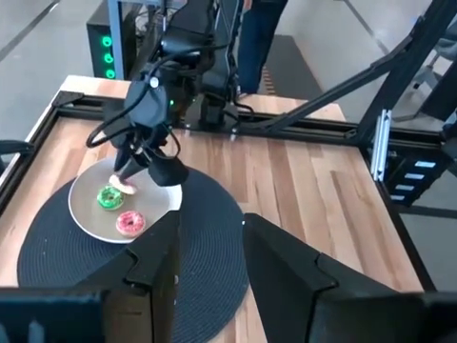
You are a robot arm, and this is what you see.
Compared with 92 millimetres, is the small green donut at x=110, y=196 narrower? Return a boolean.
true
In camera-relative terms, what left/right, up/down and forward/back movement carries the beige plate at x=155, y=199 to the position of the pink donut at x=129, y=220? In millimetres, please. Count right and down and forward as positive.
-37, +31, -56
Left or right: in which direction does the small green donut at x=110, y=196 need to move to be horizontally centred, with the camera kept still?
right
